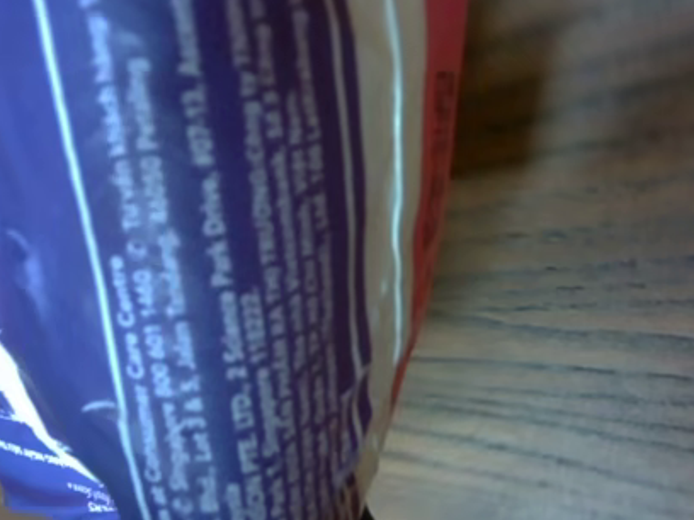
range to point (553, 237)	12.7 centimeters
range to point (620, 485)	13.9 centimeters
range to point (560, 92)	11.7 centimeters
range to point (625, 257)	12.3 centimeters
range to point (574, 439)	14.0 centimeters
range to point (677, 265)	12.0 centimeters
